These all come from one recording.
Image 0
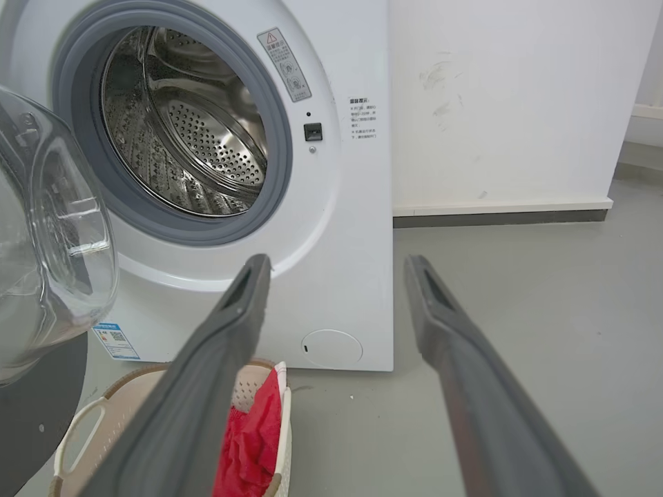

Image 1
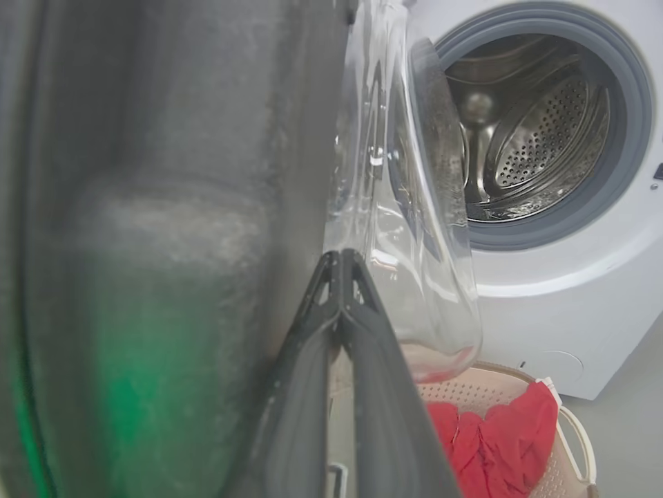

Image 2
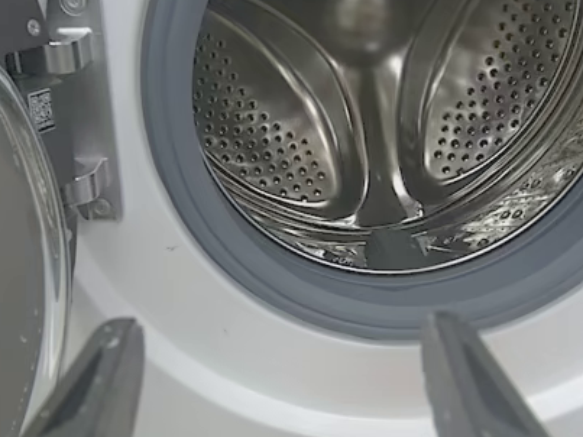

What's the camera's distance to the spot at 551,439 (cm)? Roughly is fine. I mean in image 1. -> 47 centimetres
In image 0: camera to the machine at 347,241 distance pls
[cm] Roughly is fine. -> 50 centimetres
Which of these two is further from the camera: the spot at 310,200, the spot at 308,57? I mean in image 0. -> the spot at 310,200
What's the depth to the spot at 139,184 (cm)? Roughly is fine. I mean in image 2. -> 46 centimetres
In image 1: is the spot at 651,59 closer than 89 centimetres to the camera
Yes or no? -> yes
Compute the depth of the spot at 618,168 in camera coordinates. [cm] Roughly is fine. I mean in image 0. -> 128 centimetres
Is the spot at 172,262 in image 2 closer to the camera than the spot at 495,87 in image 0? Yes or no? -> yes
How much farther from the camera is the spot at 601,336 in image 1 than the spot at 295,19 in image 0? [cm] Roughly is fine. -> 19 centimetres
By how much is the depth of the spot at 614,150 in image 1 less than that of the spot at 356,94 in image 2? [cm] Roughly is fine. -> 39 centimetres
